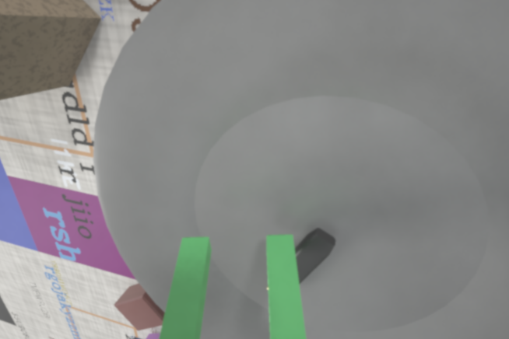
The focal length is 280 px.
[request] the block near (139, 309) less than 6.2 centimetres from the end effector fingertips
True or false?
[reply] false
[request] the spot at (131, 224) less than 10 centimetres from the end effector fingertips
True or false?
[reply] true
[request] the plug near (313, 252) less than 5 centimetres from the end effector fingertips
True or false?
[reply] true
